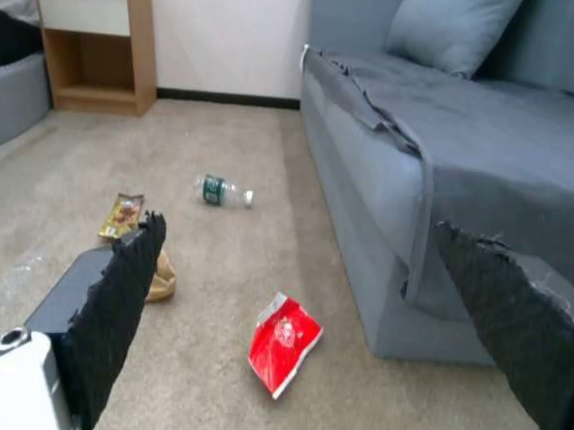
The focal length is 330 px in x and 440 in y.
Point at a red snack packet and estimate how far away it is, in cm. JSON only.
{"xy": [286, 335], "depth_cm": 57.6}
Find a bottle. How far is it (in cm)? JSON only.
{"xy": [215, 191], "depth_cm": 96.1}
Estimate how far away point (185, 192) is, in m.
1.03
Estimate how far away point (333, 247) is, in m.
0.88
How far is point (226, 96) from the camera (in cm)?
184.8
